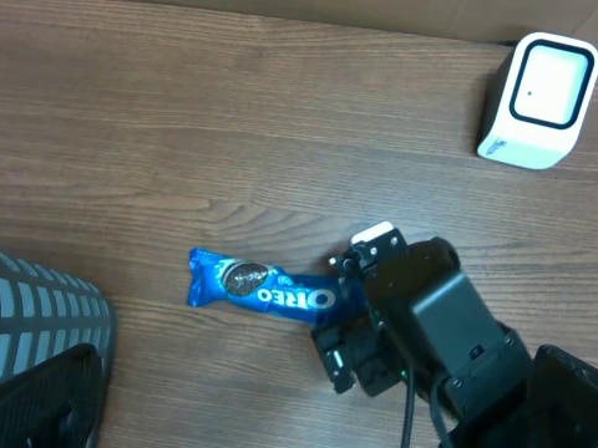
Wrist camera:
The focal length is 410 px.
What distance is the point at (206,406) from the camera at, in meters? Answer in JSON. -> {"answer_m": 0.433}
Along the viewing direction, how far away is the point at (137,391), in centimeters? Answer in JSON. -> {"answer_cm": 43.8}
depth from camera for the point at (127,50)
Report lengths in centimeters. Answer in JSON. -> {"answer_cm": 51.7}
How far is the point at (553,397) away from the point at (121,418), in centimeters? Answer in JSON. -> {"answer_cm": 46.1}
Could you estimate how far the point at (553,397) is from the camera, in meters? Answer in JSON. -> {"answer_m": 0.081}
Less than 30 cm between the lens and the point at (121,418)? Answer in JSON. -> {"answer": false}
